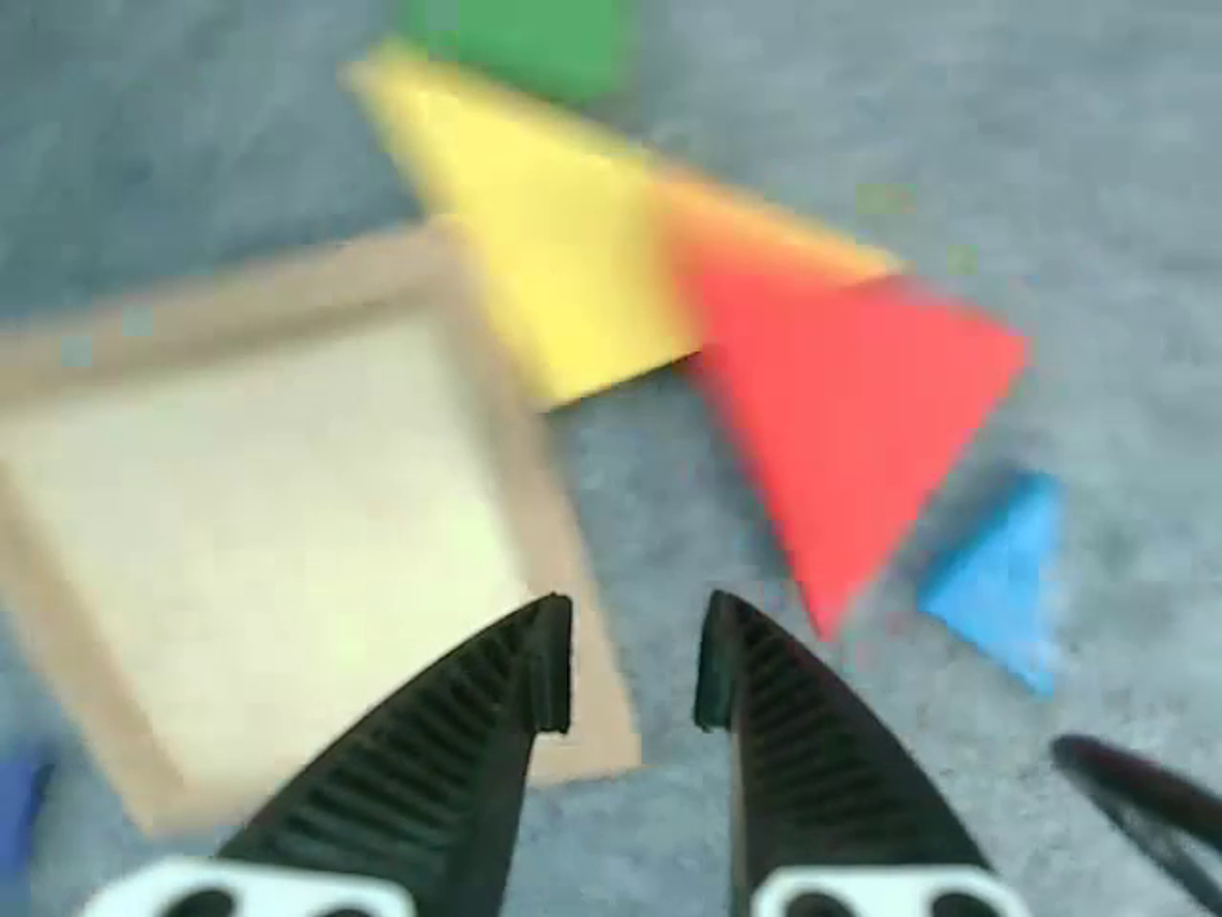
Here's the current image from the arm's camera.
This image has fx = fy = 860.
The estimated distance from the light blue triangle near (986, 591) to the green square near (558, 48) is 12.2 cm.
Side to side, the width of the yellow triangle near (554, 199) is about 3.3 cm.
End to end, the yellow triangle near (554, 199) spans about 5.7 cm.
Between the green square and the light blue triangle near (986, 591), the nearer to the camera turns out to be the green square.
